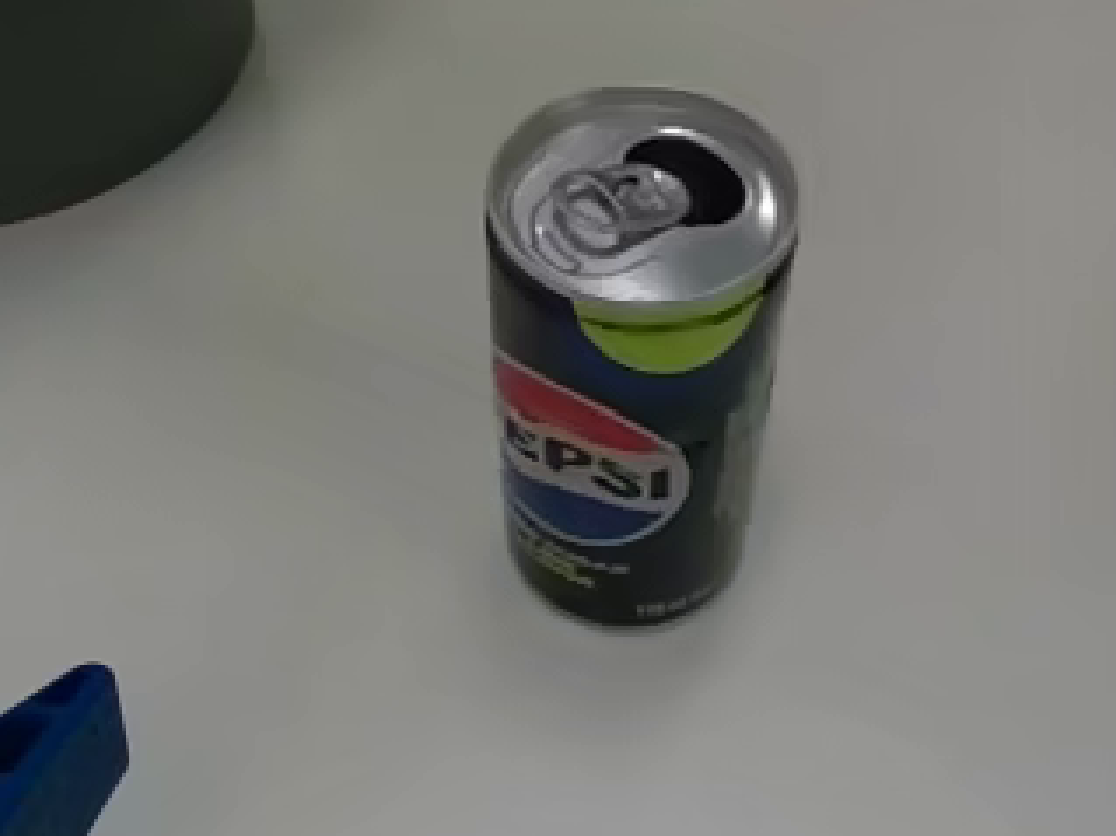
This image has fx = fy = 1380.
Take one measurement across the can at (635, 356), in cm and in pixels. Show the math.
True size ≈ 4.8 cm
Edges: (495, 356), (774, 356)
Apparent size = 774 - 495 = 279 px
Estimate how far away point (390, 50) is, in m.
0.406
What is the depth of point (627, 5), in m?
0.426
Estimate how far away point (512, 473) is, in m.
0.263
